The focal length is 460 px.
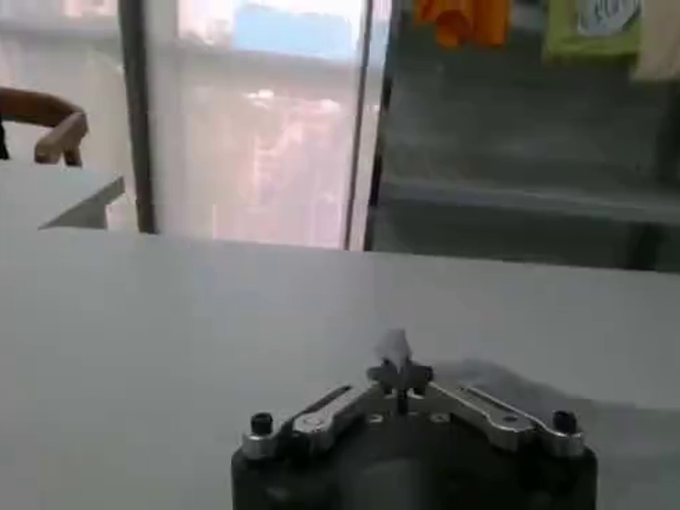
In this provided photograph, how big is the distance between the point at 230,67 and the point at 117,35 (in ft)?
1.142

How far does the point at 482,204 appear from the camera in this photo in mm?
985

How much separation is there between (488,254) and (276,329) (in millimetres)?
1211

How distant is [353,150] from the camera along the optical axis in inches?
54.29

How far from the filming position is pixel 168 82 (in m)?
1.493

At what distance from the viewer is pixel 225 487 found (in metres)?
0.204

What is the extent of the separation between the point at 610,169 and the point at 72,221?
4.572 ft

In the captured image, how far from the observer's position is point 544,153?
1.340 meters

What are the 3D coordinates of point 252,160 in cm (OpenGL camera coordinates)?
(-29.1, 32.0, -157.1)

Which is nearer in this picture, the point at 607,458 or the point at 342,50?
the point at 607,458

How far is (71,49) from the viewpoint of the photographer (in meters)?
1.464

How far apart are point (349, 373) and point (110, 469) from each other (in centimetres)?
13.4

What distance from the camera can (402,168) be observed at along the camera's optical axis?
3.509 feet

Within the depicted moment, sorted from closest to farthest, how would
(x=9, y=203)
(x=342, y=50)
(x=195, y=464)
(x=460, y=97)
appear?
(x=195, y=464)
(x=9, y=203)
(x=460, y=97)
(x=342, y=50)

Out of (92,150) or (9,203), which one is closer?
(9,203)

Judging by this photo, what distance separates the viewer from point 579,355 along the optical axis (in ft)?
1.054

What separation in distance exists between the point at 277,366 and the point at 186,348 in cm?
5.9

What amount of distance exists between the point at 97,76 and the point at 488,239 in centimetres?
132.9

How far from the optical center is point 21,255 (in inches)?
15.29

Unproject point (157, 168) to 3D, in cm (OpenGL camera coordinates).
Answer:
(-61.7, 29.3, -159.6)

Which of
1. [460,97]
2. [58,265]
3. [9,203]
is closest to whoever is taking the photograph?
[58,265]

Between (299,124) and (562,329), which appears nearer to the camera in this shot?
(562,329)

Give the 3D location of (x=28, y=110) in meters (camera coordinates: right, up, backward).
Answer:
(-0.889, 0.414, -1.369)
